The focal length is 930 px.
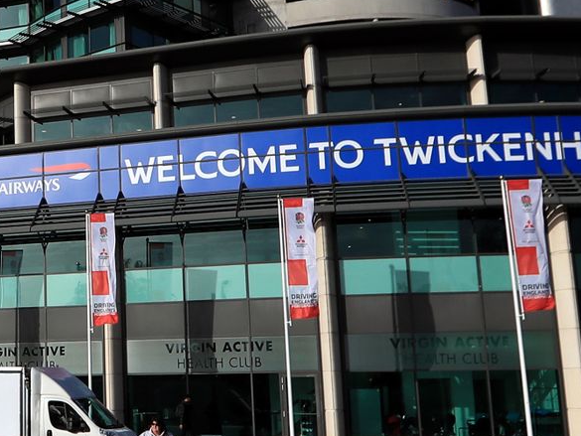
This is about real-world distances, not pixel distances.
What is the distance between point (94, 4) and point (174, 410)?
19661 millimetres

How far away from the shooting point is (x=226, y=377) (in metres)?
33.8

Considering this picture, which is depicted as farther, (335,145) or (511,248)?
(335,145)

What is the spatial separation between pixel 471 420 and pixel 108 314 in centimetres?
1305

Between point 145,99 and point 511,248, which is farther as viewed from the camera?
point 145,99

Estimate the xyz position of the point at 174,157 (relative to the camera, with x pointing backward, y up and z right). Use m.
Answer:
(-35.18, 2.28, -4.35)

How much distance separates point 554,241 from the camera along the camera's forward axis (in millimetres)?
32256

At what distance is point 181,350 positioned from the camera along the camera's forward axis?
34.0m

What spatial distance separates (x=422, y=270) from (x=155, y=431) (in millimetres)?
18131

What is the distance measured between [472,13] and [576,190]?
22463 mm

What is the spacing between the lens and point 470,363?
1259 inches

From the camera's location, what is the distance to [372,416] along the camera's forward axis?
3242 cm

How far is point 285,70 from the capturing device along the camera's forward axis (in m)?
37.6

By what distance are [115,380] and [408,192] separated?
41.6 feet

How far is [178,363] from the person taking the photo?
3398 cm

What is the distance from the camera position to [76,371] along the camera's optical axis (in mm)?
35077

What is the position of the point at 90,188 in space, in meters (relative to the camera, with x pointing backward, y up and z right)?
(-35.96, 1.14, -7.63)

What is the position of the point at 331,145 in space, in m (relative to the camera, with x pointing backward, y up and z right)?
(-33.81, 2.64, 1.51)

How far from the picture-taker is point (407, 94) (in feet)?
121

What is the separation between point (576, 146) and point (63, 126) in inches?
827

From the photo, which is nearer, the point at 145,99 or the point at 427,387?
the point at 427,387
